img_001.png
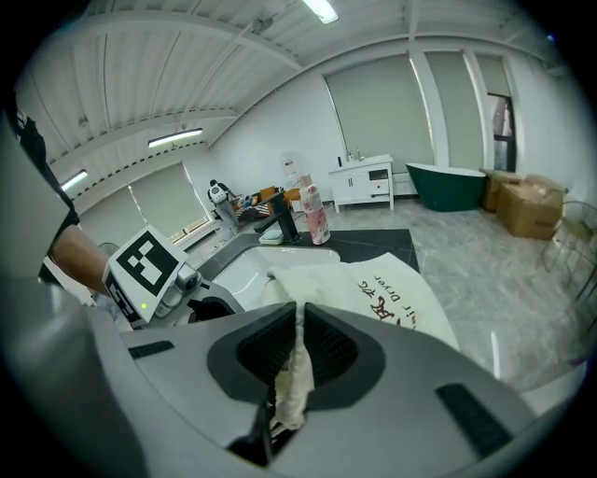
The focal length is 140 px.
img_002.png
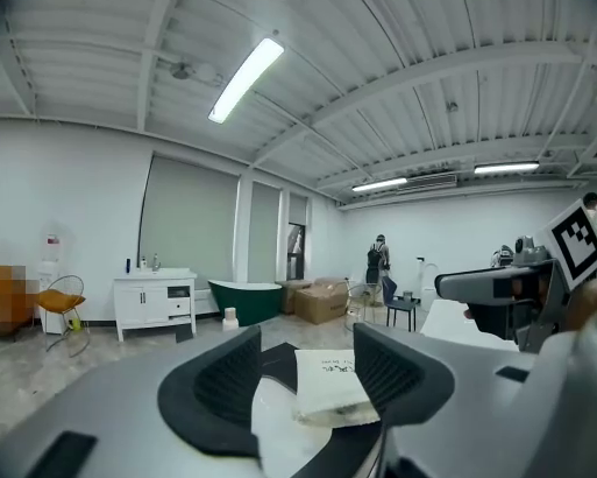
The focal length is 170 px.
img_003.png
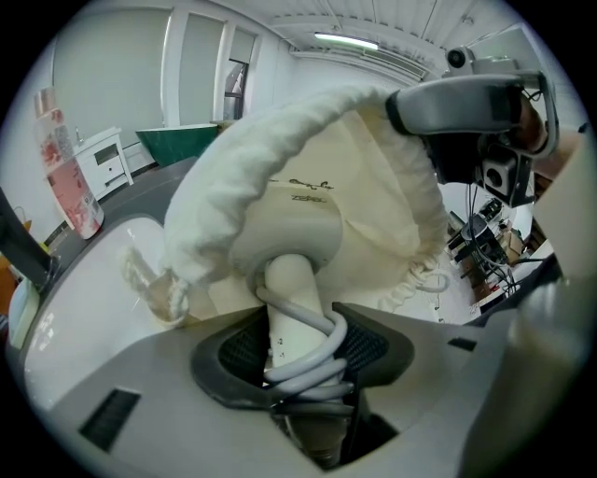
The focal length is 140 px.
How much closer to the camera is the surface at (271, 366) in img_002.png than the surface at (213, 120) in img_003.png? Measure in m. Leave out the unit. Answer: 1.43
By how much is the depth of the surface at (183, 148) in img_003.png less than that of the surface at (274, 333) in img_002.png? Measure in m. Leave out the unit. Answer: 0.85
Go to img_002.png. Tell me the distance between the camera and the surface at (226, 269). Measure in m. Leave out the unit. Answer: 2.91
